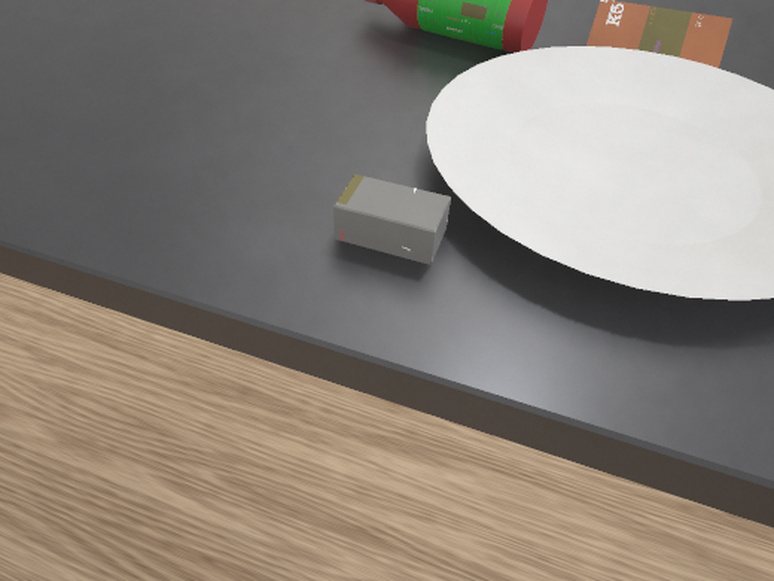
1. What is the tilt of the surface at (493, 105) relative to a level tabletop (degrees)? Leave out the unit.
18
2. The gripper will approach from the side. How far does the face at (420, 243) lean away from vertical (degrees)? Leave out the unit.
0
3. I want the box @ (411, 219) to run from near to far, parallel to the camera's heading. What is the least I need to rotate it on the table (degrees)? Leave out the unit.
73
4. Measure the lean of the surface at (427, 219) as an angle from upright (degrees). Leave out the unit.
89
